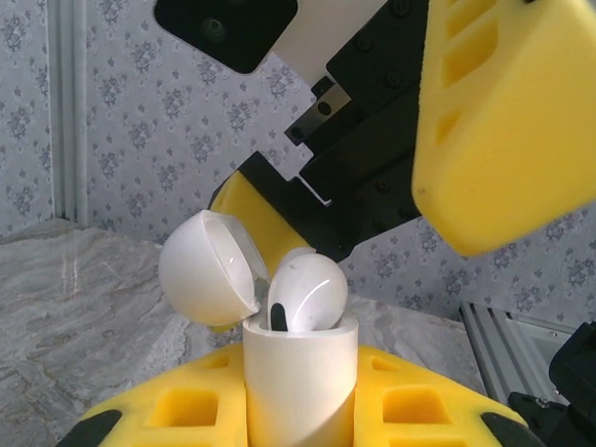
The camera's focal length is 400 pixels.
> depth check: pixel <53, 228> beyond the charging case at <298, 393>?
Yes
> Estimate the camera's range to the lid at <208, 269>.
~7.9 cm
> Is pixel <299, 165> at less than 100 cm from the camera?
Yes
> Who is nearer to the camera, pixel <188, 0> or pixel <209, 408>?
Pixel <209, 408>
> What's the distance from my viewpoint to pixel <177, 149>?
~69.2 cm
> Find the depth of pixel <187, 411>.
~7.0 cm
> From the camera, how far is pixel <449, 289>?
~67.9 cm
